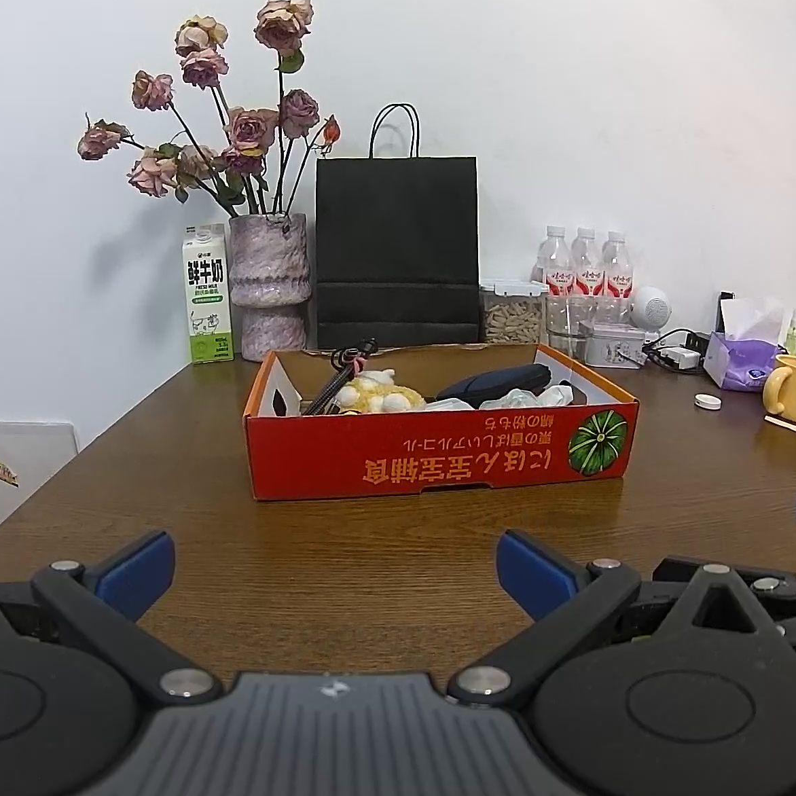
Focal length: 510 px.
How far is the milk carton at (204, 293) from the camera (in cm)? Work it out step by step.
Physical span: about 7.0 cm
Edge pixels: (186, 295), (228, 292)
Span in pixels = sqrt((228 - 186)^2 + (295 - 292)^2) = 42 px
Distance = focal length * physical span / span in pixels = 510 * 7.0 / 42 = 85.0 cm
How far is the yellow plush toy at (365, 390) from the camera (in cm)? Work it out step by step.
Physical span: about 7.2 cm
Edge pixels: (339, 391), (413, 390)
Span in pixels = sqrt((413 - 339)^2 + (391 - 390)^2) = 74 px
Distance = focal length * physical span / span in pixels = 510 * 7.2 / 74 = 49.6 cm
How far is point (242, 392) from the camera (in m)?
0.67
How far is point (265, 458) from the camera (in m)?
0.38
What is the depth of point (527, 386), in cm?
45.7
